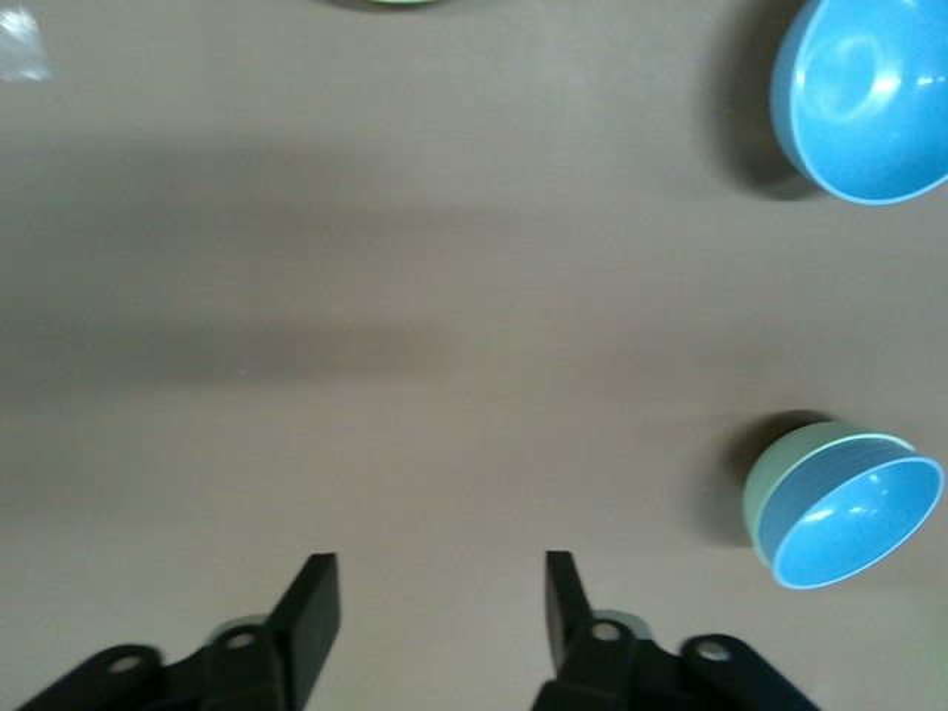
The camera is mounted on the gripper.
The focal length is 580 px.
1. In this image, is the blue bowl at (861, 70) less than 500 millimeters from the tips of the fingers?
yes
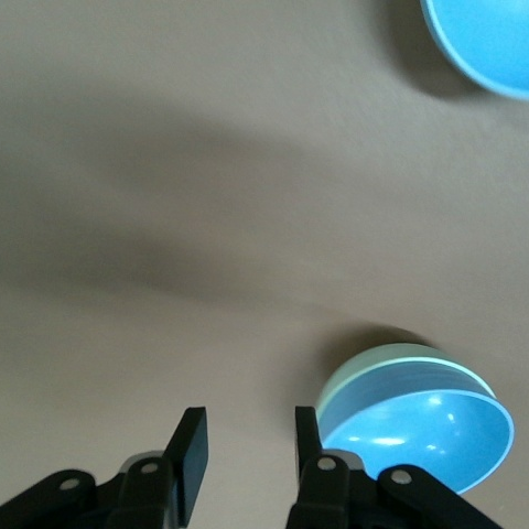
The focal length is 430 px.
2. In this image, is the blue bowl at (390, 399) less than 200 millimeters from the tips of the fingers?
yes
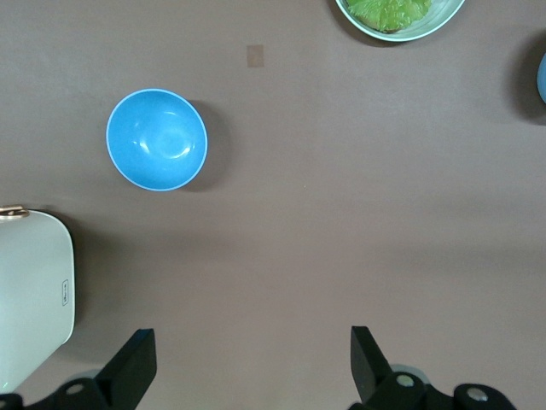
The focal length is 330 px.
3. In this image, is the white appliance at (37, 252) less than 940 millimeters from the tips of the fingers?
yes
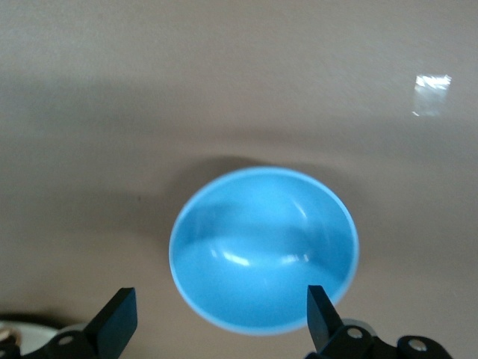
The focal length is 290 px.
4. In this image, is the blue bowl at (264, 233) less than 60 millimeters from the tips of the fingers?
no
